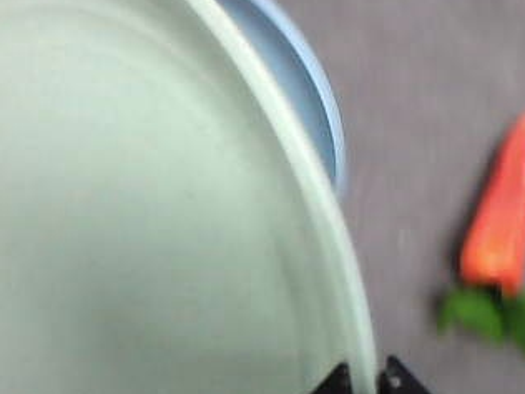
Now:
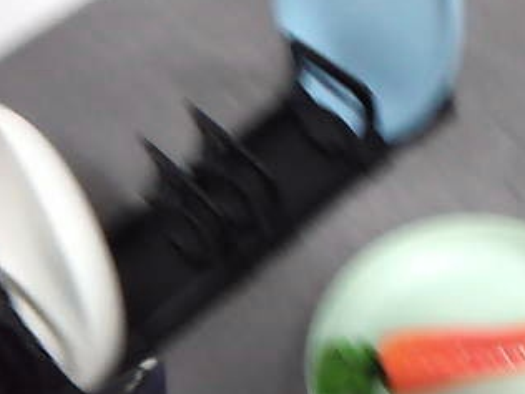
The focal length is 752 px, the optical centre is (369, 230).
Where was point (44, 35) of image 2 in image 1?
out of view
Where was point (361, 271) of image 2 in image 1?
out of view
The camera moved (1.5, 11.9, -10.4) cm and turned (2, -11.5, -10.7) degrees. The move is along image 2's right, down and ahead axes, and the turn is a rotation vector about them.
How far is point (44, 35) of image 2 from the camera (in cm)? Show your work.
Match in image 1: out of view, so can't triangulate
Estimated depth: about 79.1 cm
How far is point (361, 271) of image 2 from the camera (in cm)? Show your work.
Match in image 1: out of view, so can't triangulate
Estimated depth: about 52.9 cm
